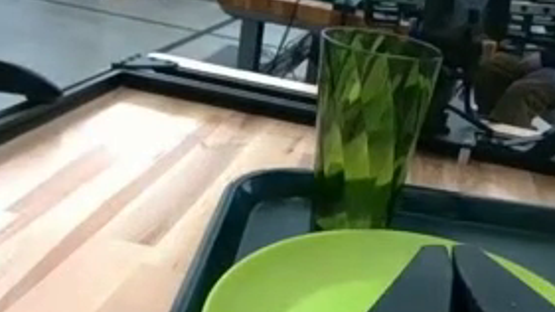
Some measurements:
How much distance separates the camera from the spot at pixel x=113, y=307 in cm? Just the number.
40.1
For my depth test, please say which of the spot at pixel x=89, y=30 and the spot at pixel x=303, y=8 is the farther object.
spot at pixel x=89, y=30
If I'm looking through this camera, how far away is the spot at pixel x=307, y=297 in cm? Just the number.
39.4
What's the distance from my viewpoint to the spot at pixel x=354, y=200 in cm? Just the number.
47.3
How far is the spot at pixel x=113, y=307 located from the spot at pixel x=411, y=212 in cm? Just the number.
25.3
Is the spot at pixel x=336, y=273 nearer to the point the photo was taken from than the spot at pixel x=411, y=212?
Yes
